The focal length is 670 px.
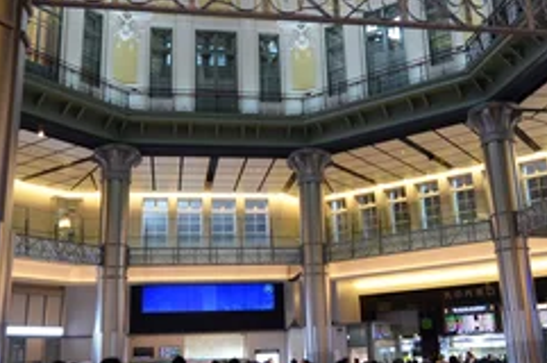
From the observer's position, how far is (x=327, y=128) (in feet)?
80.0

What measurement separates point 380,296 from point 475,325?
4416 mm

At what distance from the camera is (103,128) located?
75.4 feet

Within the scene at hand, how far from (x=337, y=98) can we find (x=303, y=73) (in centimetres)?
200

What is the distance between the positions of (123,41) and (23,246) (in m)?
8.66

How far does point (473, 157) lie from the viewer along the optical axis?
2650 cm

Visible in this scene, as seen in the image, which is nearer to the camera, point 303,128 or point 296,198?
point 303,128

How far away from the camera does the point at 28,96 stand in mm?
20423

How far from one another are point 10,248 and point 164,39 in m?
21.6

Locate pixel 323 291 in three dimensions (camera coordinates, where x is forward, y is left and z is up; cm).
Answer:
(2394, -182, -392)

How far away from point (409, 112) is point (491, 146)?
3230 mm

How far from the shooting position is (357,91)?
84.0ft

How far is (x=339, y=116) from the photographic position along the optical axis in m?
23.8

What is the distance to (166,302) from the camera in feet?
91.6

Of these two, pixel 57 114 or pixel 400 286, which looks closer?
pixel 57 114

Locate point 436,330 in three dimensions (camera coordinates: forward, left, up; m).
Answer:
(27.64, -6.82, -6.15)

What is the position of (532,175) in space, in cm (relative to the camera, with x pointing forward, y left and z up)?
(2676, -1051, 25)

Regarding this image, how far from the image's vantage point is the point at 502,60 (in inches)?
764

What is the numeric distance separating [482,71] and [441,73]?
3.22 meters

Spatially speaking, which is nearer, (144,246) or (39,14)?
(39,14)

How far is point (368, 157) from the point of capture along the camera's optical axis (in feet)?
86.4
